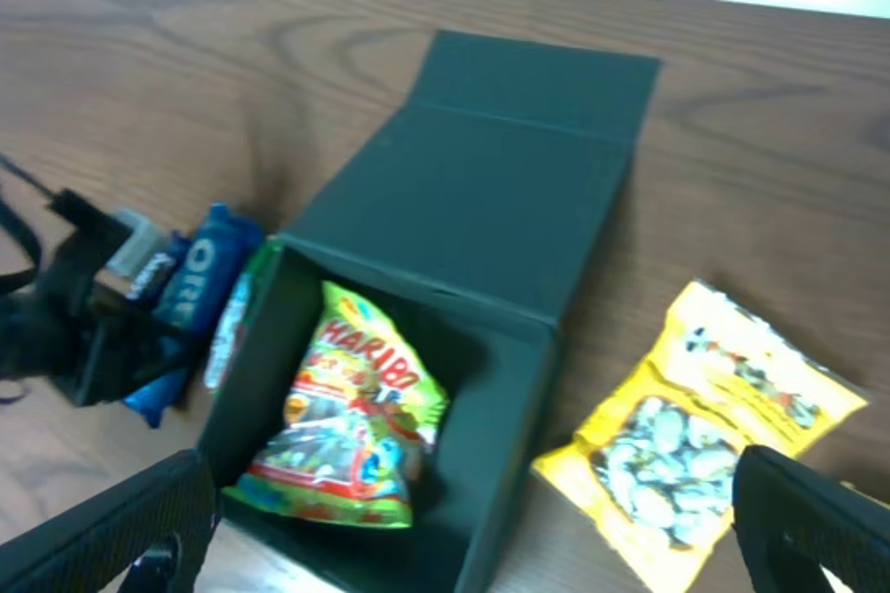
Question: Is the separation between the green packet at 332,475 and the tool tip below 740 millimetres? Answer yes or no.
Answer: yes

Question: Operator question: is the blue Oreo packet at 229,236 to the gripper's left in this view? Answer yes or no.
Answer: yes

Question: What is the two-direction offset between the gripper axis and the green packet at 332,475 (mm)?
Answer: In the tool frame, pointing the fingers straight at the green packet at 332,475 calls for a shift of 94 millimetres left and 198 millimetres down.

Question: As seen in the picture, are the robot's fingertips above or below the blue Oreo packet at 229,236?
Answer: In the picture, the robot's fingertips are below the blue Oreo packet at 229,236.

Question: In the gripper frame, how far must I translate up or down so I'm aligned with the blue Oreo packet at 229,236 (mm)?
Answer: For the arm to point straight at the blue Oreo packet at 229,236, its up/down shift in the tool frame is 69 millimetres down.

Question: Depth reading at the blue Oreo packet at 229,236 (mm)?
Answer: Relative to the camera, the blue Oreo packet at 229,236 sits at a depth of 442 millimetres.

